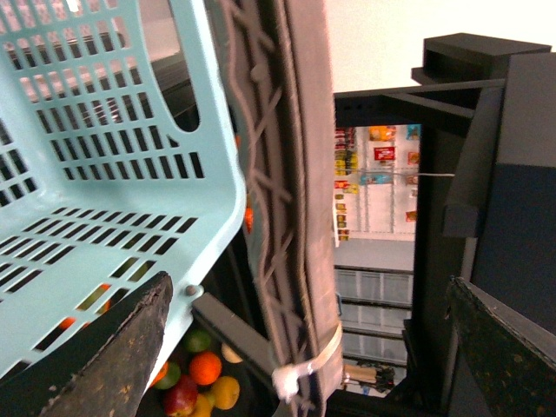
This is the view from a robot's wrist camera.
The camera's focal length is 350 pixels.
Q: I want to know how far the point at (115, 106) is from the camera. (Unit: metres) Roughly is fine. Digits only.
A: 0.31
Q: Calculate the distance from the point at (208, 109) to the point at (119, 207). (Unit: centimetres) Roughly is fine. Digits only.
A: 14
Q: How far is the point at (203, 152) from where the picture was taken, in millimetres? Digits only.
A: 301
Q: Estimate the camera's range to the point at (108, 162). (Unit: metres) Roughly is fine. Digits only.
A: 0.33
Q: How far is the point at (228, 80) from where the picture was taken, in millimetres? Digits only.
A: 72
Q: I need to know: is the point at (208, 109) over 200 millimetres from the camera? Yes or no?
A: yes
